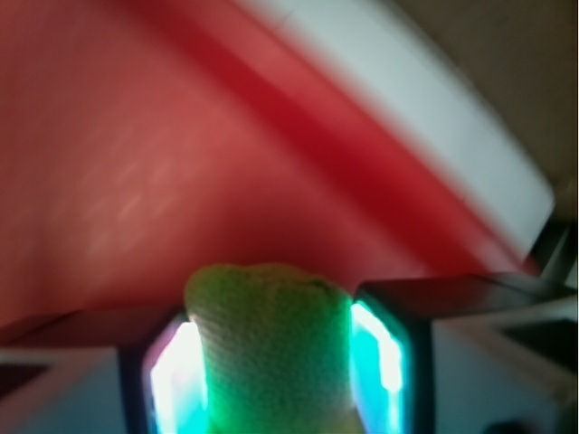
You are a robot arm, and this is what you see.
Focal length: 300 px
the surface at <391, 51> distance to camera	8.8cm
